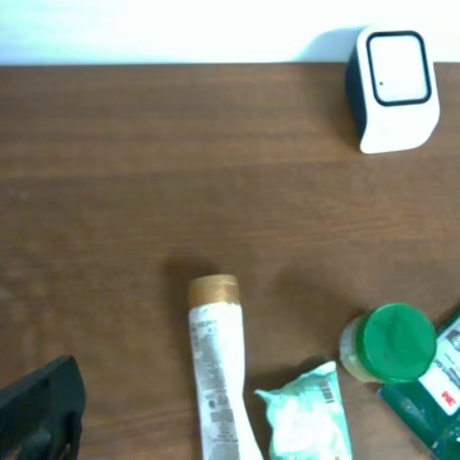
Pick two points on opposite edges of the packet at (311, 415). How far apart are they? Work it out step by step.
Physical size ≈ 6.6 cm
Edges: (269, 424), (342, 410)
Apparent size = √((342 − 269)² + (424 − 410)²) = 74 px
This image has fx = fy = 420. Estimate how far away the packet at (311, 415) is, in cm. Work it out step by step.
Depth = focal length × physical size / apparent size = 420 × 6.6 / 74 = 37.5 cm
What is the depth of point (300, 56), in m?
0.540
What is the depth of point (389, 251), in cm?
47.3
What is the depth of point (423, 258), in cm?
47.6
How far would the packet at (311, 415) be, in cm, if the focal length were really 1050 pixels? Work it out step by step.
Depth = focal length × physical size / apparent size = 1050 × 6.6 / 74 = 93.6 cm
